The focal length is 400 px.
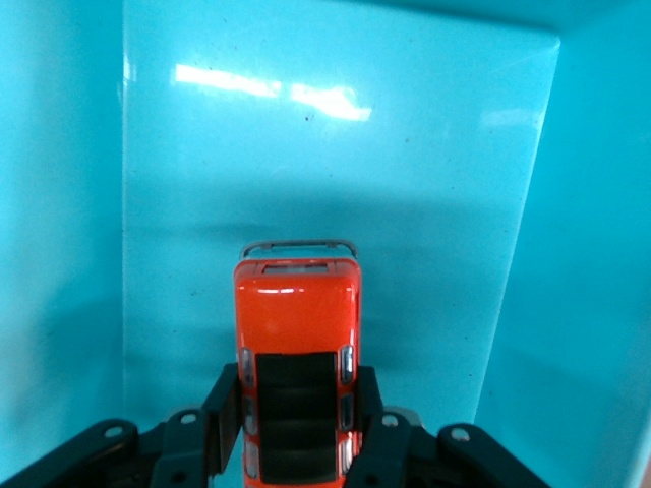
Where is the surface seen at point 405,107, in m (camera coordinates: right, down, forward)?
(0.040, -0.072, 0.204)

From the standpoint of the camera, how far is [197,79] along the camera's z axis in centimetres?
19.4

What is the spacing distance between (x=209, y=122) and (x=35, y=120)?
0.248ft

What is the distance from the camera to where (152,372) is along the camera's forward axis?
0.228 m

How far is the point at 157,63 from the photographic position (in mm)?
191

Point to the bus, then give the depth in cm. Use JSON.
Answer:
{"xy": [296, 325], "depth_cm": 14.1}

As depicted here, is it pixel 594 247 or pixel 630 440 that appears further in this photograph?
pixel 594 247

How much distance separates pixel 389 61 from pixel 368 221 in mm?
82

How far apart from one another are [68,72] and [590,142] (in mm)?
226

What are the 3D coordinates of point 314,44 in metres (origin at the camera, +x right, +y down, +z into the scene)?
(-0.007, -0.100, 0.194)

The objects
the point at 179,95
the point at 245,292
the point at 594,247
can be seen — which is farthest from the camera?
the point at 179,95

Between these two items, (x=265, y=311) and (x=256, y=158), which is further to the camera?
(x=256, y=158)

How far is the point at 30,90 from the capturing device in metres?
0.138

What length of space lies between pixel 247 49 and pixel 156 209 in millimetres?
94

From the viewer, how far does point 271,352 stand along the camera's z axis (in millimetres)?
141

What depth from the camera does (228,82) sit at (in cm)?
19.5

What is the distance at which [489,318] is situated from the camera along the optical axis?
234 mm

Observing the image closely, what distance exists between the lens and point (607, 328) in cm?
16.0
